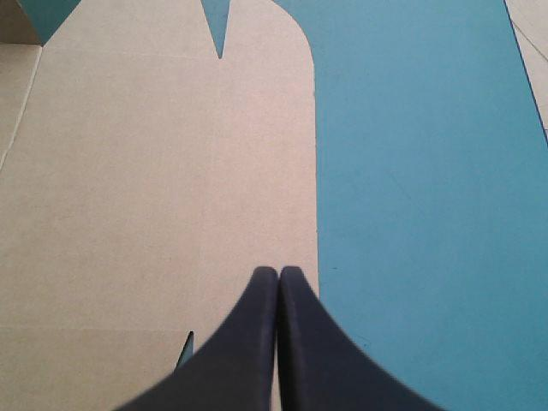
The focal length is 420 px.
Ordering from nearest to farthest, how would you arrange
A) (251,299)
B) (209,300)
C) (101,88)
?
(251,299) < (209,300) < (101,88)

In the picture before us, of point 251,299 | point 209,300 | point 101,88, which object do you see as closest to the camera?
point 251,299

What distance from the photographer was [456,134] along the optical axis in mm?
428

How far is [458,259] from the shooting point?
1.220 ft

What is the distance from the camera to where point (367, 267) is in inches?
14.32

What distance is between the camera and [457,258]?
0.373 m

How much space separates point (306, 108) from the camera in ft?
1.411

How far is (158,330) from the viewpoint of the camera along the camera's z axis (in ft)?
1.085

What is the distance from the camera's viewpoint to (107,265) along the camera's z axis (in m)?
0.350

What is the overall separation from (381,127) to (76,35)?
13.08 inches

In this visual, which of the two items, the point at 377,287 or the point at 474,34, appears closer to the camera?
the point at 377,287

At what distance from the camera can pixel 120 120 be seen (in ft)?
1.344

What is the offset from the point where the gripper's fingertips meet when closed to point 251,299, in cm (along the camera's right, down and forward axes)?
(-0.6, -0.6, -2.5)

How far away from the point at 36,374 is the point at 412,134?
38.3cm

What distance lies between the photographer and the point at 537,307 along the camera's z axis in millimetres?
359

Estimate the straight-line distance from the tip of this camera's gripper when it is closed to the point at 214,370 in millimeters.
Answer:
54

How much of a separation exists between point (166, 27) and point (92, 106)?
0.402 feet

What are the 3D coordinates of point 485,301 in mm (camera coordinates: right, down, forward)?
(179, 98, 358)

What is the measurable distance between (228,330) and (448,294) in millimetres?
322

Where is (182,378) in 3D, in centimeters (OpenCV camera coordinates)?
(-1.4, 3.1, 6.7)

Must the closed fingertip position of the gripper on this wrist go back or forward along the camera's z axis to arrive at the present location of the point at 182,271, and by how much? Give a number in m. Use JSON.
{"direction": "forward", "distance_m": 0.229}

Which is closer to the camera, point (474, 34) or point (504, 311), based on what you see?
point (504, 311)

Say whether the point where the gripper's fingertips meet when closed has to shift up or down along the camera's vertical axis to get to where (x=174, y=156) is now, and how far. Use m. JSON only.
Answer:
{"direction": "up", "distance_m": 0.060}

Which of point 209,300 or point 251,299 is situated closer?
point 251,299

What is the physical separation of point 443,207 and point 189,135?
0.248 metres

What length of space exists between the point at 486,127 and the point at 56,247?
1.376 ft

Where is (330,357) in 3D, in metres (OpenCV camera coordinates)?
(0.010, 0.030, 0.075)
